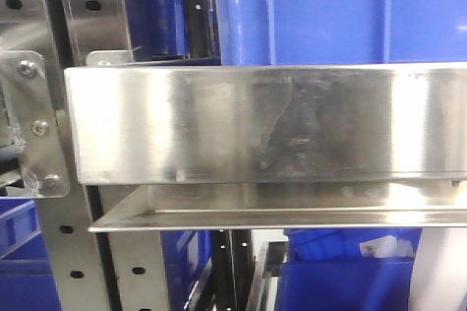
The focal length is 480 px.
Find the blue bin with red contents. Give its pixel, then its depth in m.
(310, 305), 0.920 m
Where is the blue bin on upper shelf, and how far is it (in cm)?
(277, 8), 28.3 cm
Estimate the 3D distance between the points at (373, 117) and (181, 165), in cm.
11.8
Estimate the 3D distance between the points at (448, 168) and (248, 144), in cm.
12.1
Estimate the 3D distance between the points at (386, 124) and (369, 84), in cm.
2.6
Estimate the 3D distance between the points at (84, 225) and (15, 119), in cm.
10.9
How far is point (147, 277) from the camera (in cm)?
48.4
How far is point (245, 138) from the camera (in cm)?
28.7
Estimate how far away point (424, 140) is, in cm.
28.5
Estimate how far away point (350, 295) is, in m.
0.91
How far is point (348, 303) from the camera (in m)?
0.92
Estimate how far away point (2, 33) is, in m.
0.38
